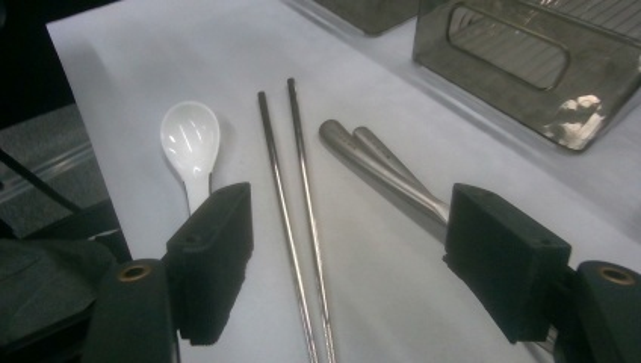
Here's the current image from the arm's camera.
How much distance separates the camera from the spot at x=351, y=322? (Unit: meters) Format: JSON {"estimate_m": 0.165}
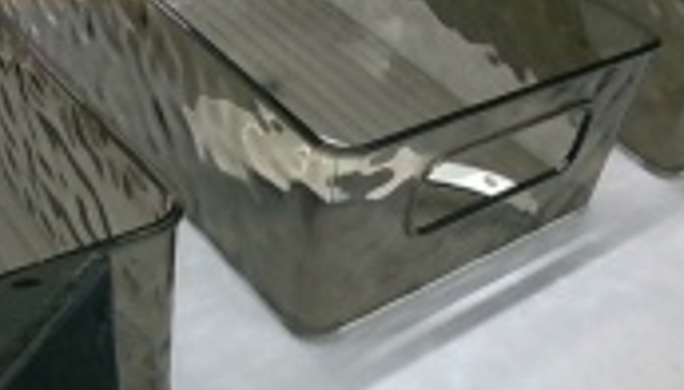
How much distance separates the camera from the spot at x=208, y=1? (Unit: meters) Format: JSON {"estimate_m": 0.443}
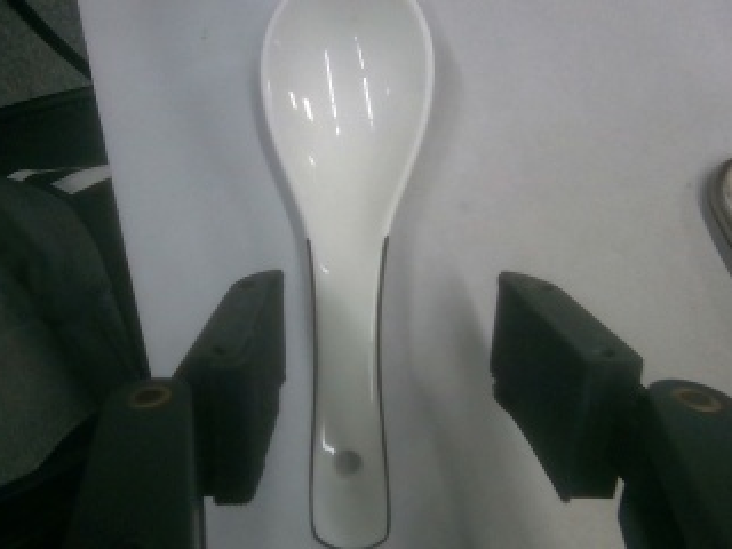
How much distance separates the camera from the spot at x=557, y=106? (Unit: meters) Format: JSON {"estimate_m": 0.133}
